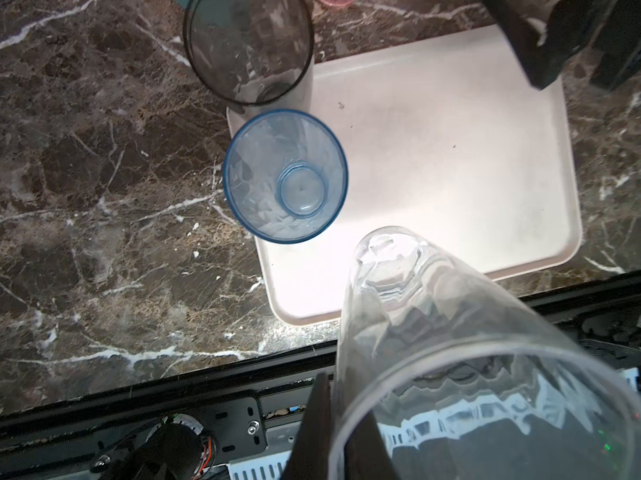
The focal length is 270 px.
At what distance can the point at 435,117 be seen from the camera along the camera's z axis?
0.308 metres

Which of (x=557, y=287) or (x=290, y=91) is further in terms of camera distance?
(x=557, y=287)

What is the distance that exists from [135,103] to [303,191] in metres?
0.212

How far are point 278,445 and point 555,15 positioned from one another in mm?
454

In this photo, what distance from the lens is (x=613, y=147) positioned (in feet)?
1.012

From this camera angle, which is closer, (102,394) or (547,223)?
(547,223)

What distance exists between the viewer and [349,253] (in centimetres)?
32.4

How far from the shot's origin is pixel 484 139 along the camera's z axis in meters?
0.309

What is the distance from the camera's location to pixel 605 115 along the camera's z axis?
305 millimetres

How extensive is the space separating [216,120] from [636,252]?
0.539 meters

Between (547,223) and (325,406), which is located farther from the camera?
(547,223)

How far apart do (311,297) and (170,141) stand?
0.777 feet

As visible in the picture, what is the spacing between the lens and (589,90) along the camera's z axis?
304 millimetres

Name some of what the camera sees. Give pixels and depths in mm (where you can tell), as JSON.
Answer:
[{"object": "tray", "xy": [458, 167], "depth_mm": 312}, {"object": "clear glass", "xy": [458, 353]}]

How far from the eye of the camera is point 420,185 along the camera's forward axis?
1.033 feet

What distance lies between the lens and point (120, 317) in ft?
1.115

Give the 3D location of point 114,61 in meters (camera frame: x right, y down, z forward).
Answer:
(-0.232, -0.190, 0.314)

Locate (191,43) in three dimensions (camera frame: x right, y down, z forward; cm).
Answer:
(-8.3, -11.9, 17.6)
